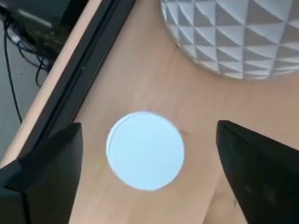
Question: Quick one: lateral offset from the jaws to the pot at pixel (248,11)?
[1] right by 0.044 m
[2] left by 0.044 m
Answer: 1

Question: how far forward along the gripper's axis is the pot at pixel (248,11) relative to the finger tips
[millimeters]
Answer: 24 mm

